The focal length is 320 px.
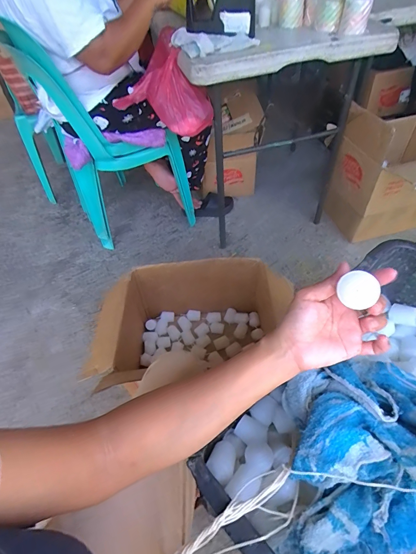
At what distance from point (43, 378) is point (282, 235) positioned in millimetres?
1109

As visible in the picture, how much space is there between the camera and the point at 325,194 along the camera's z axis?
137.3cm

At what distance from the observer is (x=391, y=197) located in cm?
117.5

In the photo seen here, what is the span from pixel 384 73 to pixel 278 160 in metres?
0.609

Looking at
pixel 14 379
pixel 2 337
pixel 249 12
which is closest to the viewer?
pixel 249 12

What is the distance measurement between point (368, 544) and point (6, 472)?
15.52 inches

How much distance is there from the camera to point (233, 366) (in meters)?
0.370

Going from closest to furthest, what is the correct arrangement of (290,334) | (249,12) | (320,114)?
(290,334) < (249,12) < (320,114)

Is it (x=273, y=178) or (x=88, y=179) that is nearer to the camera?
(x=88, y=179)

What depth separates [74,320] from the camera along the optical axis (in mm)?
1268

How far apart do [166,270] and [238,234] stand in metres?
0.556

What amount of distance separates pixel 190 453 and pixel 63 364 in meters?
0.948

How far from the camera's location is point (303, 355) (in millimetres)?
362

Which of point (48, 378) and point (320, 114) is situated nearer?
point (48, 378)

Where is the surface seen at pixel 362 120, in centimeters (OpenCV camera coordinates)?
(50.4, -50.9, 105.6)

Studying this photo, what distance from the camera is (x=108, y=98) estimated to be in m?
1.005

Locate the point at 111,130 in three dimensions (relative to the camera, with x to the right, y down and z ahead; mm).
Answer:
(-322, -488, 1082)

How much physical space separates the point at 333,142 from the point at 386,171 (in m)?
0.243

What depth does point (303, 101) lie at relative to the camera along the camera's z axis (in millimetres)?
1666

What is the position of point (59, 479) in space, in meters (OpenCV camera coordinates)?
(-0.124, 0.170, 0.272)

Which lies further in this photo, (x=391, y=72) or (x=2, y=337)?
(x=391, y=72)

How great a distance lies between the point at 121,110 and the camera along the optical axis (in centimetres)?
99.7

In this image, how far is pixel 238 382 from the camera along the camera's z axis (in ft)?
1.181
